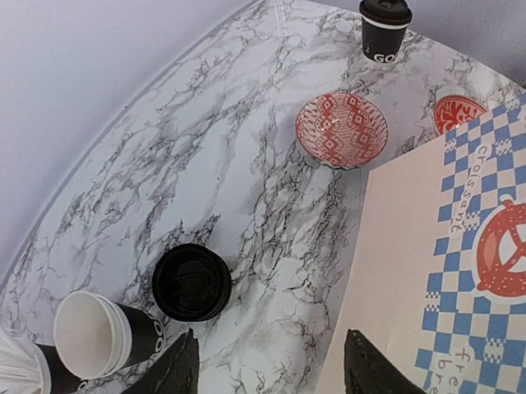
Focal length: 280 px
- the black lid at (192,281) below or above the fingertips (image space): above
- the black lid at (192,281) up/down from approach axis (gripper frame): 0.124 meters down
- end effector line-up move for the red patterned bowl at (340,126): 0.102 meters right and 0.028 meters up
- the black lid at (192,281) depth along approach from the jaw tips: 0.179 meters
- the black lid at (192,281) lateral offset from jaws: 0.089 meters left
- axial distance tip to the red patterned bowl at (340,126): 0.328 meters
